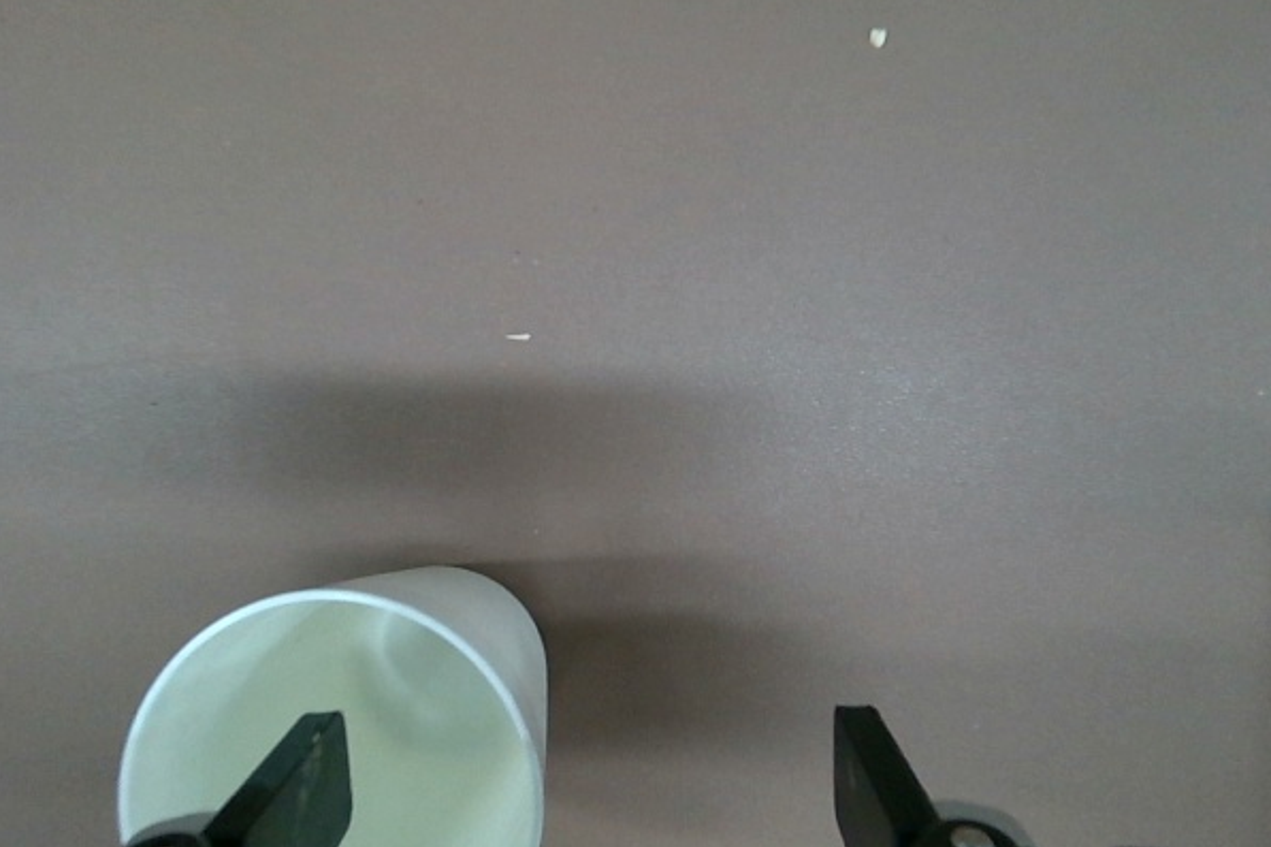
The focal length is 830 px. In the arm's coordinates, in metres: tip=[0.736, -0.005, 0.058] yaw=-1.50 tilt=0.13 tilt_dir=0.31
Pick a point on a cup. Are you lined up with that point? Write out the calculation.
Cup: pixel (429, 656)
Where the gripper would land: (610, 647)
Error right in the picture ≈ -0.049 m
Error up in the picture ≈ -0.003 m
Picture right, in the arm's axes = (cos(yaw), sin(yaw)) = (cos(-1.50), sin(-1.50)) = (0.071, -0.997)
Picture up, in the arm's axes = (-sin(yaw), cos(yaw)) = (0.997, 0.071)
Move = error right × picture right + error up × picture up = -0.049 × (0.071, -0.997) + (-0.003) × (0.997, 0.071) = (-0.006, 0.049) m
Target = tip + move = (0.736, -0.005) + (-0.006, 0.049) = (0.730, 0.044) m
Length of the move = √((-0.006)² + 0.049²) = 0.049 m
Lined up (within 0.02 m)? 0.049 ≥ 0.02, so no
